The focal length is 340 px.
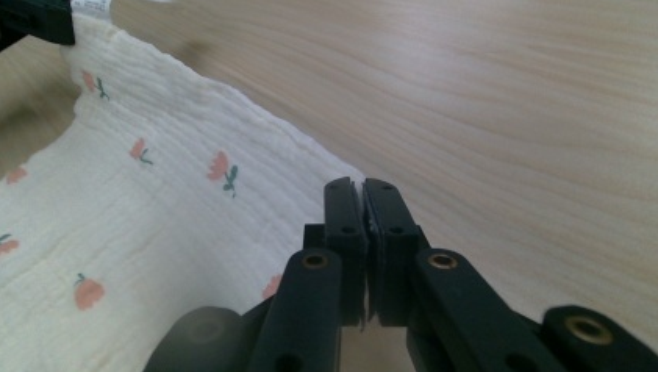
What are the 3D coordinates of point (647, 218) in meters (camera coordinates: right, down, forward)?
(0.122, 0.012, 0.130)

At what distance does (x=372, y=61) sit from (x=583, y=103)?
0.119 m

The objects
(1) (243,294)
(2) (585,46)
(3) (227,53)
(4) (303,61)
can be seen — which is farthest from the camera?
(3) (227,53)

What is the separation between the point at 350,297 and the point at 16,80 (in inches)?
17.46

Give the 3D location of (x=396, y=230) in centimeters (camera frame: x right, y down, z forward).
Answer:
(1.6, 1.0, 7.9)

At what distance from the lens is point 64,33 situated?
0.220m

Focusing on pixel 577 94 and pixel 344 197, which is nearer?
pixel 344 197

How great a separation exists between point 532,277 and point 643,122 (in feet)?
0.306

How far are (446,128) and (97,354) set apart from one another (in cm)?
19.7

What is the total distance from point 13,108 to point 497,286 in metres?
0.416

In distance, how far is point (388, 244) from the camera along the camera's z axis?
76 mm

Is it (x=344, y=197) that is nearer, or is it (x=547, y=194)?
(x=344, y=197)

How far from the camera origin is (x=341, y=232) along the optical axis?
3.05 inches

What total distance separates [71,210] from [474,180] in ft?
0.772

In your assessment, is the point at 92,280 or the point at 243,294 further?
the point at 92,280

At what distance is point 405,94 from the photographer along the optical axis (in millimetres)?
198

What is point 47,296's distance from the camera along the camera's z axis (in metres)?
0.177

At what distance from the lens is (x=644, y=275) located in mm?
120

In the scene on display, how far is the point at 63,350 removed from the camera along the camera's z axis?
156 mm

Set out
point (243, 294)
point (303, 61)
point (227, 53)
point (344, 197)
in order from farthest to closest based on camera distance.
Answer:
point (227, 53) → point (303, 61) → point (243, 294) → point (344, 197)

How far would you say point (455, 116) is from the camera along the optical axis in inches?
7.08

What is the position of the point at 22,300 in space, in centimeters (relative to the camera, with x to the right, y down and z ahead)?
(-16.3, 6.1, 17.9)

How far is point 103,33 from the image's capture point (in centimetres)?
21.7
